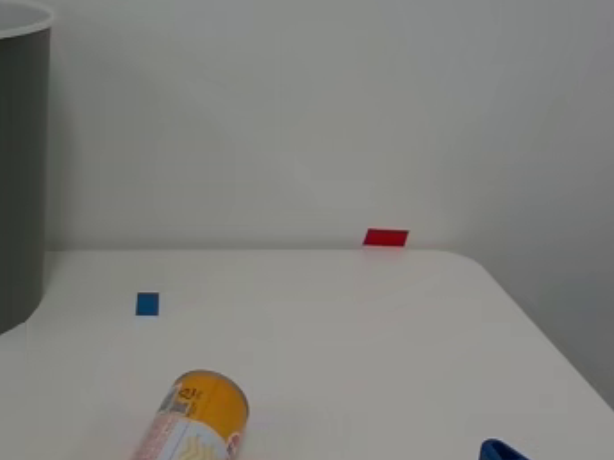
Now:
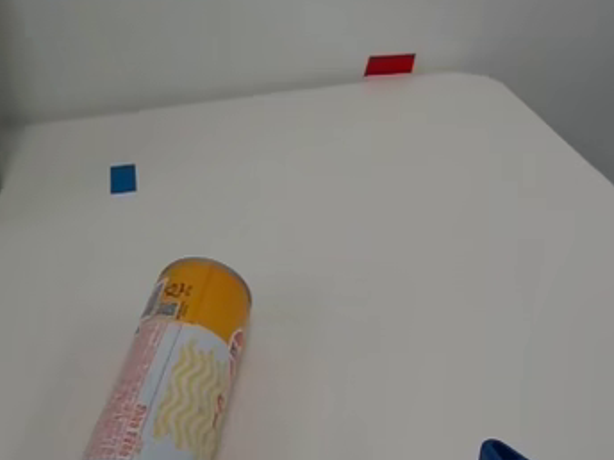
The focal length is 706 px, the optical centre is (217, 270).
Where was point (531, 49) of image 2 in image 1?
[507, 237]
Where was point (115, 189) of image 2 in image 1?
[139, 312]
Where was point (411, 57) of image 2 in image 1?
[404, 233]
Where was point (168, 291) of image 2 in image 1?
[182, 393]
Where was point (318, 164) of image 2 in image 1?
[316, 312]
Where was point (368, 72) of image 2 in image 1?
[366, 241]
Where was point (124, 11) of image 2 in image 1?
[166, 167]
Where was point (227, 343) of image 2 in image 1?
[225, 442]
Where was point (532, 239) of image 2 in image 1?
[493, 394]
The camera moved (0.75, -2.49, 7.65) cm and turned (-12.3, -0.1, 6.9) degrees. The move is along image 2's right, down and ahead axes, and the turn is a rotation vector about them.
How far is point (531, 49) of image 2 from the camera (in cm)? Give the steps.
Same point in image 1: (507, 237)
Lens distortion: small
Corrected for the turn = (507, 237) rotated by (12.3, 0.1, -6.9) degrees = (504, 45)
Disparity in x = 504 - 531 = -27 px
Pixels from centre = 504 - 217 = 287 px
Depth = (focal length * move right - pixels from centre * move ahead) / disparity = (706 * 0.75 - 287 * 7.65) / (-27) = (529.5 - 2195.55) / (-27) = -1666.05 / (-27) = 61.7 cm
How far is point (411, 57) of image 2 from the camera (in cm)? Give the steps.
Same point in image 1: (404, 233)
Lens distortion: small
Corrected for the turn = (404, 233) rotated by (12.3, 0.1, -6.9) degrees = (397, 54)
Disparity in x = 397 - 411 = -14 px
Pixels from centre = 397 - 217 = 180 px
Depth = (focal length * move right - pixels from centre * move ahead) / disparity = (706 * 0.75 - 180 * 7.65) / (-14) = (529.5 - 1377) / (-14) = -847.5 / (-14) = 60.5 cm
